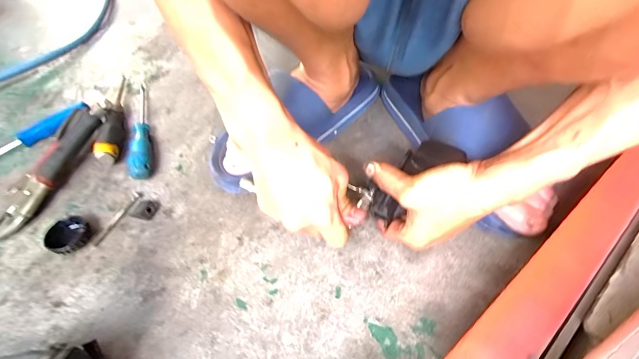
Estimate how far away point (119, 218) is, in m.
0.403
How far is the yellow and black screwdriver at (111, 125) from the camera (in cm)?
50.5
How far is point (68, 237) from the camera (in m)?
0.380
